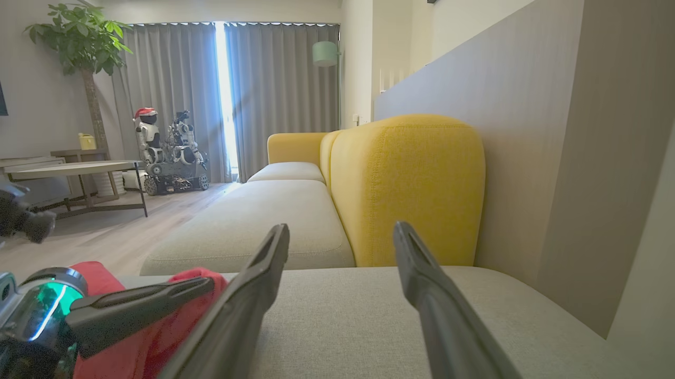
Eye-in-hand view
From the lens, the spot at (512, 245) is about 0.57 meters away.
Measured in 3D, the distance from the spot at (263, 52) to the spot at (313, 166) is 2.00 meters.
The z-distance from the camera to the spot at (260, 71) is 3.44 meters.
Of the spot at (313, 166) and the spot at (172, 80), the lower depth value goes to the spot at (313, 166).
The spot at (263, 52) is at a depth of 3.40 meters.
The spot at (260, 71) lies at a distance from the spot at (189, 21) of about 1.02 meters.
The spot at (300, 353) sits 0.29 meters from the camera.
